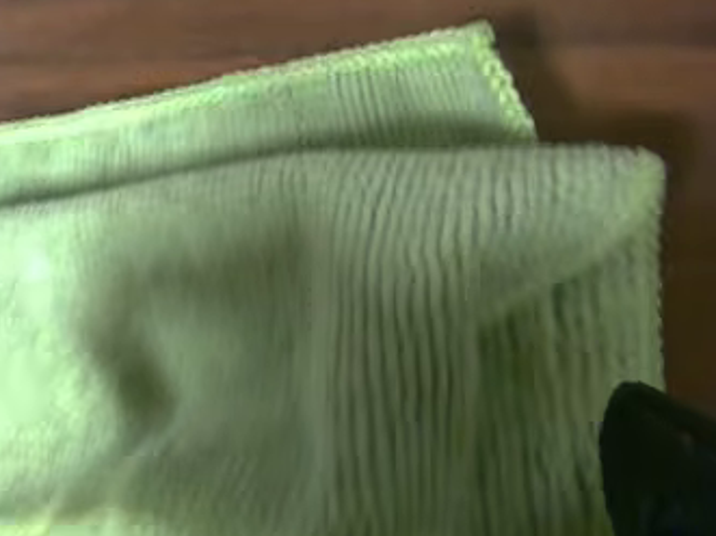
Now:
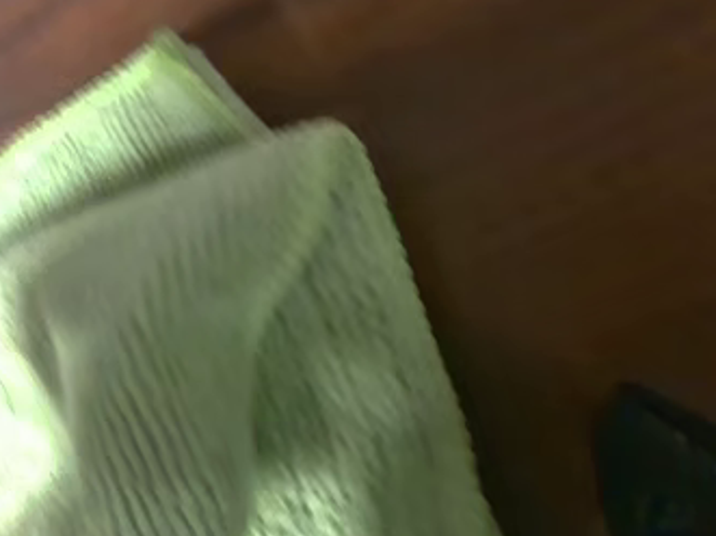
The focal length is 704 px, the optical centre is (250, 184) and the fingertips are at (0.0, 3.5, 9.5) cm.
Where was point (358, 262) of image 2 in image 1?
[611, 294]
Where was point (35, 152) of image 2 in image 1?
[245, 94]
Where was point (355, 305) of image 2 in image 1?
[599, 338]
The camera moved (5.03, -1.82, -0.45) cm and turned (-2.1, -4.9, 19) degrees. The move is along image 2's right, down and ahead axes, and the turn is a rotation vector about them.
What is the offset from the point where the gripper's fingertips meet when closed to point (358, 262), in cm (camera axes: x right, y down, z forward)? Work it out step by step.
Same point in image 1: (611, 294)
Lens distortion: small
With the camera's turn undone = (611, 294) rotated by (2.1, 4.9, -19) degrees = (702, 134)
Parallax in x = 702 - 358 = 344 px
Pixels from centre = 702 - 250 = 452 px
Depth = (focal length * move right - pixels from centre * move ahead) / parallax = (704 * 5.03 - 452 * (-0.45)) / 344 = (3541.12 - (-203.4)) / 344 = 3744.52 / 344 = 10.9 cm
Right of the camera = (x - centre x) * depth / focal length = (358 - 250) * 10.9 / 704 = 1.7 cm
Down from the camera = (y - centre y) * depth / focal length = (262 - 184) * 10.9 / 704 = 1.2 cm
Offset = (right, down, depth) - fingertips = (1.7, 1.2, 10.9) - (0.0, 3.5, 9.5) = (1.7, -2.3, 1.4) cm
Between the fingers? no
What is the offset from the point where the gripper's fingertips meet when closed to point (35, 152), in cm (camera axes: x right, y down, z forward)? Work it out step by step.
Same point in image 1: (245, 94)
Lens distortion: small
With the camera's turn undone = (245, 94) rotated by (2.1, 4.9, -19) degrees = (271, 65)
Parallax in x = 271 - 35 = 236 px
Pixels from centre = 271 - 250 = 21 px
Depth = (focal length * move right - pixels from centre * move ahead) / parallax = (704 * 5.03 - 21 * (-0.45)) / 236 = (3541.12 - (-9.45)) / 236 = 3550.57 / 236 = 15.0 cm
Right of the camera = (x - centre x) * depth / focal length = (35 - 250) * 15.0 / 704 = -4.6 cm
Down from the camera = (y - centre y) * depth / focal length = (152 - 184) * 15.0 / 704 = -0.7 cm
Offset = (right, down, depth) - fingertips = (-4.6, -0.7, 15.0) - (0.0, 3.5, 9.5) = (-4.6, -4.2, 5.5) cm
Between the fingers? no
